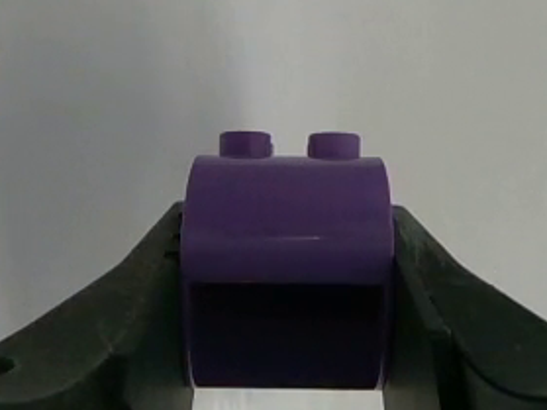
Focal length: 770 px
At what distance from the camera does point (491, 312) appear?
Answer: 93 mm
How far into the scene is point (248, 371), counting from the camera?
Answer: 132 mm
Which is the more distant of point (455, 57) and point (353, 263)?
Answer: Point (455, 57)
Say the depth of point (361, 348).
Answer: 127 mm
is point (59, 85) closer than 700 mm to the camera
Answer: Yes
How long would a straight line from point (361, 348) to point (455, 57) be?
Answer: 222 mm
